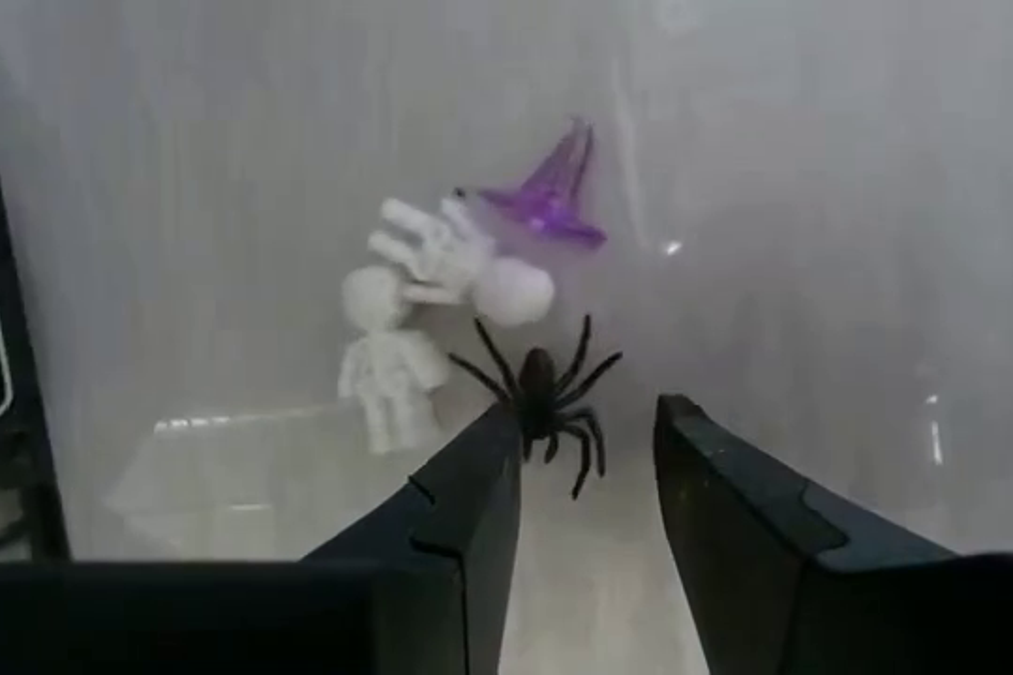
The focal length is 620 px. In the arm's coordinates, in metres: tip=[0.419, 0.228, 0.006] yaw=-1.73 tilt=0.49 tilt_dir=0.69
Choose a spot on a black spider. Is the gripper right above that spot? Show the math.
Black spider: at (544, 398)
Going straight down, the gripper lands at: (605, 441)
Error right in the picture ≈ -0.011 m
Error up in the picture ≈ 0.006 m
Picture right, in the arm's axes = (cos(yaw), sin(yaw)) = (cos(-1.73), sin(-1.73)) = (-0.159, -0.987)
Picture up, in the arm's axes = (-sin(yaw), cos(yaw)) = (0.987, -0.159)
Move = error right * picture right + error up * picture up = -0.011 * (-0.159, -0.987) + 0.006 * (0.987, -0.159) = (0.008, 0.010) m
Goal = tip + move = (0.419, 0.228) + (0.008, 0.010) = (0.427, 0.238) m
Length of the move = sqrt(0.008^2 + 0.010^2) = 0.013 m
Lined up (within 0.02 m)? 0.013 < 0.02, so yes
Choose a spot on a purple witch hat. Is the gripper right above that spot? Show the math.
Purple witch hat: at (548, 194)
Going straight down, the gripper lands at: (605, 441)
Error right in the picture ≈ -0.010 m
Error up in the picture ≈ 0.043 m
Picture right, in the arm's axes = (cos(yaw), sin(yaw)) = (cos(-1.73), sin(-1.73)) = (-0.159, -0.987)
Picture up, in the arm's axes = (-sin(yaw), cos(yaw)) = (0.987, -0.159)
Move = error right * picture right + error up * picture up = -0.010 * (-0.159, -0.987) + 0.043 * (0.987, -0.159) = (0.044, 0.003) m
Goal = tip + move = (0.419, 0.228) + (0.044, 0.003) = (0.463, 0.231) m
Length of the move = sqrt(0.044^2 + 0.003^2) = 0.044 m
Lined up (within 0.02 m)? 0.044 >= 0.02, so no
